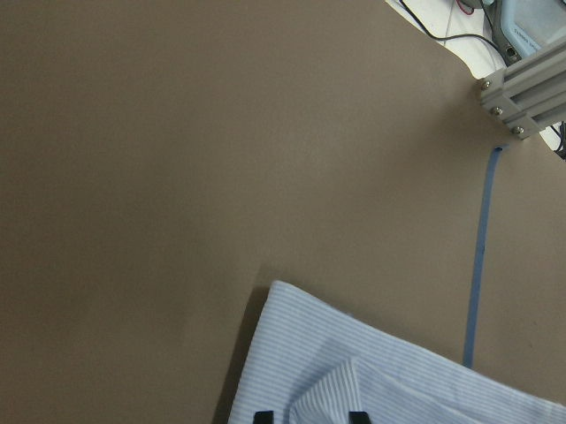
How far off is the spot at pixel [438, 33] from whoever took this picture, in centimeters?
57.6
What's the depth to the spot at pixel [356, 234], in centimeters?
27.8
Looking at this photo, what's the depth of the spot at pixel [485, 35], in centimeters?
63.5
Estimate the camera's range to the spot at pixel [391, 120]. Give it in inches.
12.7
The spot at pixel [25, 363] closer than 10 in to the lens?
yes
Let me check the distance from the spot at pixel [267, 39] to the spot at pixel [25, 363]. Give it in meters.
0.234
